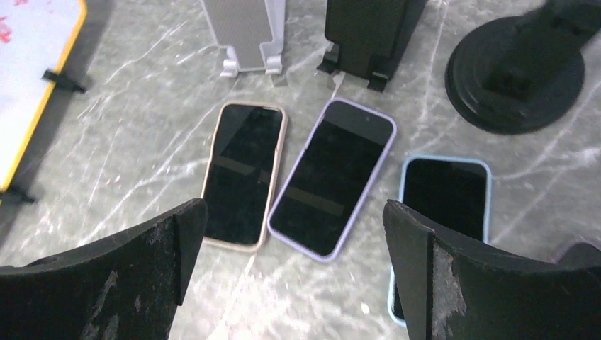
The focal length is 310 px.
how far left-right is the black folding stand at 370,25 relative to the hand
Answer in centimetres. Reply in plain English. Maybe 5.9 centimetres to the right.
How far is the purple-cased phone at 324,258 from my fingertips, in centimetres? Reply in plain English. I'd put it at 14.9 centimetres.
The whiteboard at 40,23 within 20 centimetres of the fingers' ends? Return a boolean. false
